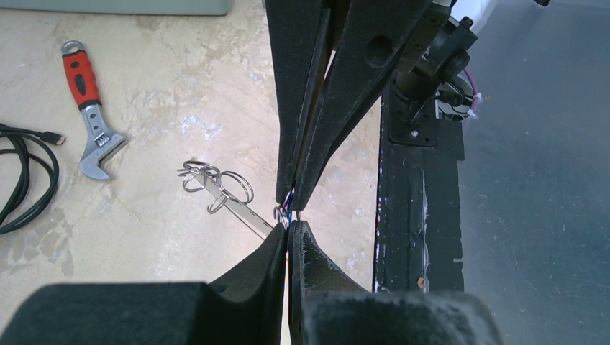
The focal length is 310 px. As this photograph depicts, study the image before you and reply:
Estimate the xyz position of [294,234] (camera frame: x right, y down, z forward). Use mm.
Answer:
(-6, 24, 126)

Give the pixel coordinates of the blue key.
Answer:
(288,213)

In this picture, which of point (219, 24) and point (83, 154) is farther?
point (219, 24)

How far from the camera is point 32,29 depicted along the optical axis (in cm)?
49.8

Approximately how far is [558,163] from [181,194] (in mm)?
549

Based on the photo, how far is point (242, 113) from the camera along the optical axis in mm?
464

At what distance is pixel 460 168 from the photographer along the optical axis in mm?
445

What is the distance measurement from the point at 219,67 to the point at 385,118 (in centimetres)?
27.5

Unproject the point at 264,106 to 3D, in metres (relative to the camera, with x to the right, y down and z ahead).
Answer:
(-0.069, -0.105, 0.471)

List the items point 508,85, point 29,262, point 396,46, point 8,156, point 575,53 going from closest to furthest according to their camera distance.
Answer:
point 396,46, point 29,262, point 8,156, point 508,85, point 575,53

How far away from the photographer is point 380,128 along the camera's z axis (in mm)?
470

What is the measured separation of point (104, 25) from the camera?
1.675ft

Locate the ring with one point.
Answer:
[249,191]

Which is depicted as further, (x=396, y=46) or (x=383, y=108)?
(x=383, y=108)

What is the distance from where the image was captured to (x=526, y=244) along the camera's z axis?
410 mm

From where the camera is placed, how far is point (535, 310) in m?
0.380

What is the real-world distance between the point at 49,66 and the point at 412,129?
1.861 ft

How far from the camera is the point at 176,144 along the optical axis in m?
0.439

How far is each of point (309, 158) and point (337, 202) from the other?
310mm
